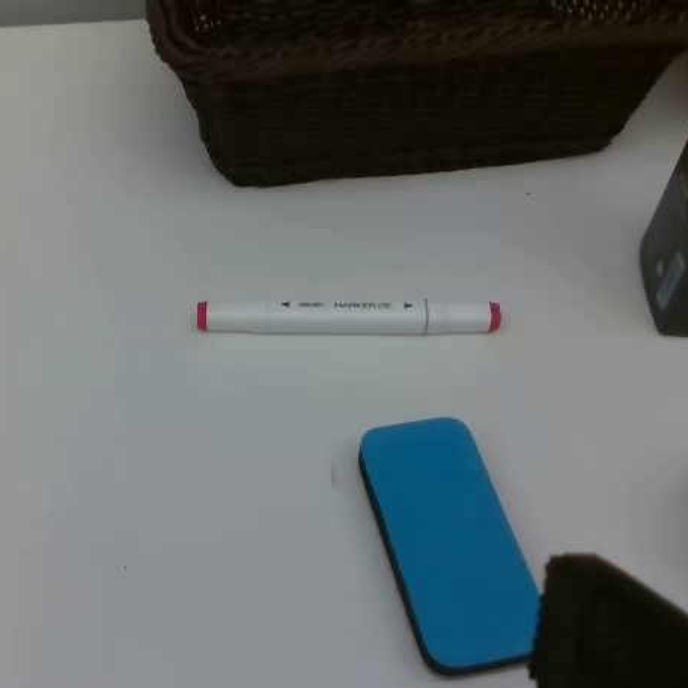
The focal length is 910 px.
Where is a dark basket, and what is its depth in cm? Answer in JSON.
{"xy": [407, 91], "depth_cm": 46.1}
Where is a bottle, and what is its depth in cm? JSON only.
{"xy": [670, 249], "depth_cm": 42.9}
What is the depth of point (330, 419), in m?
0.425
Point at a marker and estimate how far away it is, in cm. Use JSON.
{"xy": [347, 315], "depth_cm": 44.9}
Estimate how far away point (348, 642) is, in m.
0.359
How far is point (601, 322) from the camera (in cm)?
45.8
